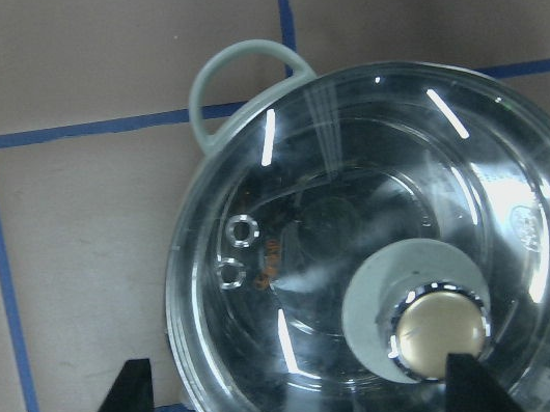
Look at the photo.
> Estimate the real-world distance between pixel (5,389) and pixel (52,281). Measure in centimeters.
9.8 centimeters.
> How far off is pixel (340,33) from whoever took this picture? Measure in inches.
14.1 inches.
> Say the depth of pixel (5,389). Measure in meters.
0.379 meters.
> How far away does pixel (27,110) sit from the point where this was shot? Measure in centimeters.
34.8 centimeters.
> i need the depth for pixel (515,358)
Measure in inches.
11.2 inches.
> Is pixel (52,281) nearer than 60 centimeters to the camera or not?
Yes.
